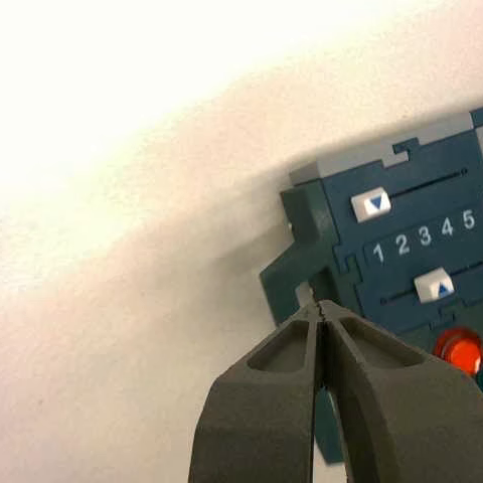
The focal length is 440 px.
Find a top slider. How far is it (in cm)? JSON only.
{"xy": [371, 204], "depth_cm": 23.2}
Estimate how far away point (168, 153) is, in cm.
30.6
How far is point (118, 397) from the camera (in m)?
0.309
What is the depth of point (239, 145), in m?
0.316
